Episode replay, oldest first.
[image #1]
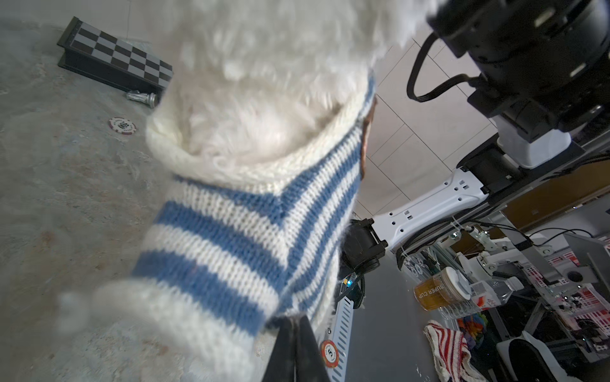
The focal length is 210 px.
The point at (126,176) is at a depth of 35 centimeters.
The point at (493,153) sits 36 centimeters from the camera.
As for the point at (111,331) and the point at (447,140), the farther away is the point at (447,140).
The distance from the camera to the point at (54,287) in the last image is 23 centimeters.
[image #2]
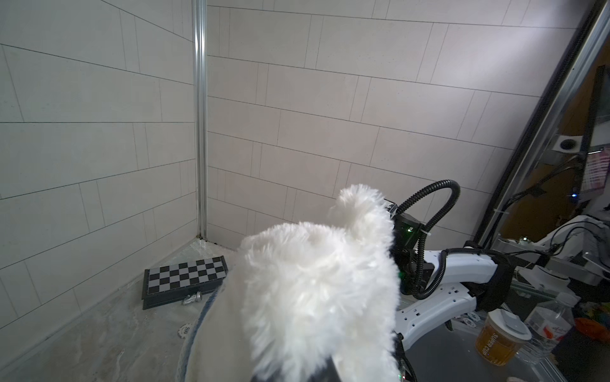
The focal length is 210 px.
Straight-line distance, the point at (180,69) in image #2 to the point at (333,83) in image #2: 51 centimeters.
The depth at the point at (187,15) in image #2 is 68 centimeters.
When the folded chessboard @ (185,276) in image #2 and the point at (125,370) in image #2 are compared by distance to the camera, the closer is the point at (125,370) in image #2.
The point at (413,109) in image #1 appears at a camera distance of 59 centimeters.
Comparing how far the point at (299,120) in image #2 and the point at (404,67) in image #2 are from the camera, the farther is the point at (299,120) in image #2.
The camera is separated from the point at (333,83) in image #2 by 68 centimeters.
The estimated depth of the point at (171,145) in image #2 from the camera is 74 centimeters.
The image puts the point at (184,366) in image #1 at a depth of 26 centimeters.
